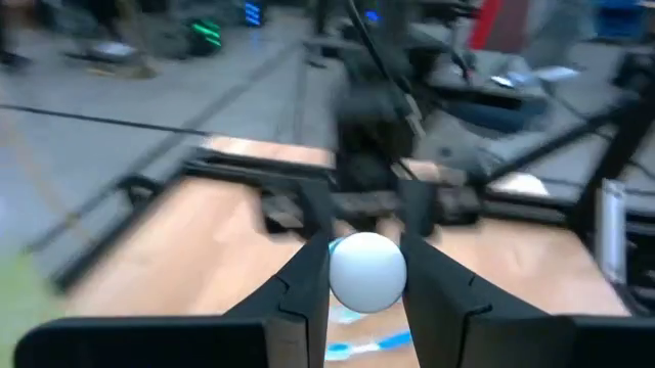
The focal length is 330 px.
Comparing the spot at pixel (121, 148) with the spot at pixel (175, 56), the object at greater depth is the spot at pixel (175, 56).
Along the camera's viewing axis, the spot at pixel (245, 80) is 12 feet out.
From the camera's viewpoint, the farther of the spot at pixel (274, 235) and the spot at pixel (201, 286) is the spot at pixel (201, 286).
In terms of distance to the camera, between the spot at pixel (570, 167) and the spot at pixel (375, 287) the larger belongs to the spot at pixel (570, 167).
